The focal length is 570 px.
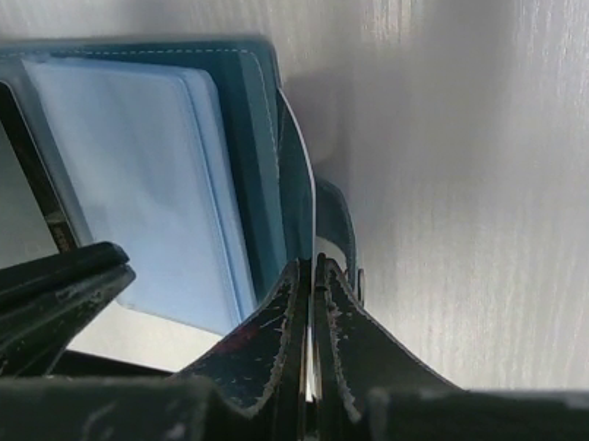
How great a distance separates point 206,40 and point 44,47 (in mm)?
59

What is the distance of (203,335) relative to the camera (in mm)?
237

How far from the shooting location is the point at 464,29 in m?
0.130

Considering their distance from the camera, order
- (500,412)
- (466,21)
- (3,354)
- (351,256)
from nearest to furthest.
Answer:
(500,412) → (466,21) → (3,354) → (351,256)

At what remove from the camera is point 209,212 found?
0.175 meters

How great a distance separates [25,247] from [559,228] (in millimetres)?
171

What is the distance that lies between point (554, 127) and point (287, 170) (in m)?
0.073

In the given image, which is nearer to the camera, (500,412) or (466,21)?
(500,412)

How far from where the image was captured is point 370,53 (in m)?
0.141

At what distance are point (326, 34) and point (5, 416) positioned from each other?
0.414ft

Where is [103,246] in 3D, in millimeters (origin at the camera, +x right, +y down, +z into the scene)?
(-57, 7, 175)

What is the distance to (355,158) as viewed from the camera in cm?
16.1

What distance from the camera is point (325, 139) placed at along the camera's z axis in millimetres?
161

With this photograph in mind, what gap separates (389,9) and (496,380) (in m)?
0.128

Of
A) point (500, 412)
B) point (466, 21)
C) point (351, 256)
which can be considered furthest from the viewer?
point (351, 256)

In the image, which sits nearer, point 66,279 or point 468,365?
point 66,279

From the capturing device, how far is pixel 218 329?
210 millimetres

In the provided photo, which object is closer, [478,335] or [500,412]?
[500,412]

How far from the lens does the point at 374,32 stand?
5.43 inches

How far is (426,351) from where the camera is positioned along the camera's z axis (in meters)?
0.196

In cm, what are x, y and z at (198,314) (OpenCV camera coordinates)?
(-3.4, 3.3, 20.8)

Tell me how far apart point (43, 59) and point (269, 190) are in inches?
3.11

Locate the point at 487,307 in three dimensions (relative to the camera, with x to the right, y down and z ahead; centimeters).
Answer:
(5.9, 2.7, 17.5)
